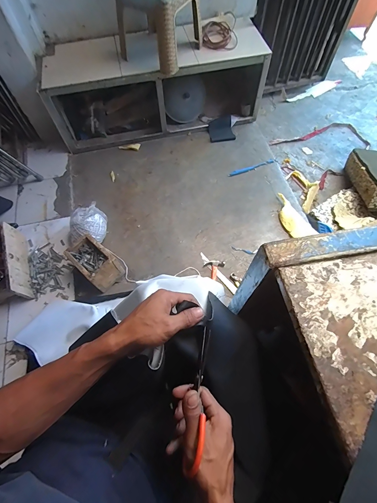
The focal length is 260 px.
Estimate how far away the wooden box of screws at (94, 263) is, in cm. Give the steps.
Endpoints: (76, 242), (114, 283)
Physical span ≈ 25.3 cm
Apparent span = √((114 - 76)² + (283 - 242)²) = 56 px
Distance from the camera = focal length · physical span / apparent span = 260 · 25.3 / 56 = 117.5 cm
